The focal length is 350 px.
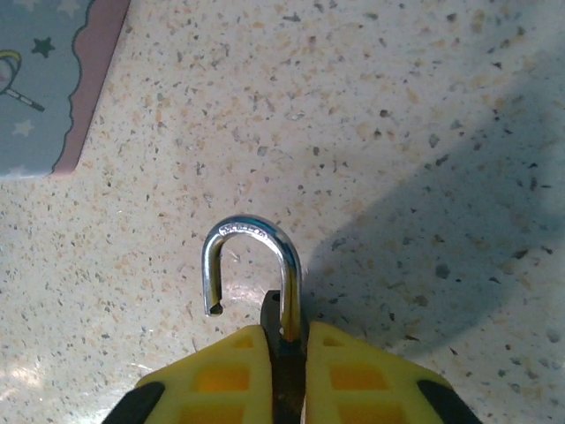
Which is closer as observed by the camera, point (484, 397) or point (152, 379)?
point (152, 379)

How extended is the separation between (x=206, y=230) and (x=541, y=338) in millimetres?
101

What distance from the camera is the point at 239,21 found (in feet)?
0.341

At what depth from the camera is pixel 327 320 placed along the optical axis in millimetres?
107

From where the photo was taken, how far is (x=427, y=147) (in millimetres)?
87

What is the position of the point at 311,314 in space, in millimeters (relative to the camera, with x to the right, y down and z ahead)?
(9, 31, 109)

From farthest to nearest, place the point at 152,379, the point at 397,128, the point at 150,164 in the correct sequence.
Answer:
the point at 150,164
the point at 397,128
the point at 152,379

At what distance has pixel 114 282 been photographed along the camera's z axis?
0.492ft

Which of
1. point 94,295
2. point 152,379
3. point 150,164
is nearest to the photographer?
point 152,379

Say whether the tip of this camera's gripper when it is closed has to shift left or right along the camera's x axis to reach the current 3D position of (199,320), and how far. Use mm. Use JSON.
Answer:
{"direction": "left", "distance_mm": 34}

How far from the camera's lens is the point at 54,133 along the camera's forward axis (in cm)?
13.2

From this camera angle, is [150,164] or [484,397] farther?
[150,164]

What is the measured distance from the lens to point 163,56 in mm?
119

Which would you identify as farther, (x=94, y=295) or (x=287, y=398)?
(x=94, y=295)

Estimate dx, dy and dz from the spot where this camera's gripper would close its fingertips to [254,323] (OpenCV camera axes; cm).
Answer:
(-1.1, 0.3, 2.7)

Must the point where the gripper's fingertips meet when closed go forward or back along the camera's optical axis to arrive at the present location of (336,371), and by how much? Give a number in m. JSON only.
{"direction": "back", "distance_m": 0.024}

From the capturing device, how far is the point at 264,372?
0.068m

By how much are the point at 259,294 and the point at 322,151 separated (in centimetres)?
5.2

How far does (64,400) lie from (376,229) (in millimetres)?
194

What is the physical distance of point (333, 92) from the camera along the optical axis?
0.311 feet

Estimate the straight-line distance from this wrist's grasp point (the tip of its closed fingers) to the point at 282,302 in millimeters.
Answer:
11

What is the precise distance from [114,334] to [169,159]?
0.088 m

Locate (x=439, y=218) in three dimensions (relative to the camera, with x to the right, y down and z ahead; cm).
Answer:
(4.0, 0.1, 8.8)

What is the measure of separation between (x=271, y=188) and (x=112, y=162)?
73 millimetres

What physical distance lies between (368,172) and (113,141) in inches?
4.00

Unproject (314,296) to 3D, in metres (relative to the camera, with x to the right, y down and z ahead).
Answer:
(0.010, 0.025, 0.107)

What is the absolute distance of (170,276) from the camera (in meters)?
0.134
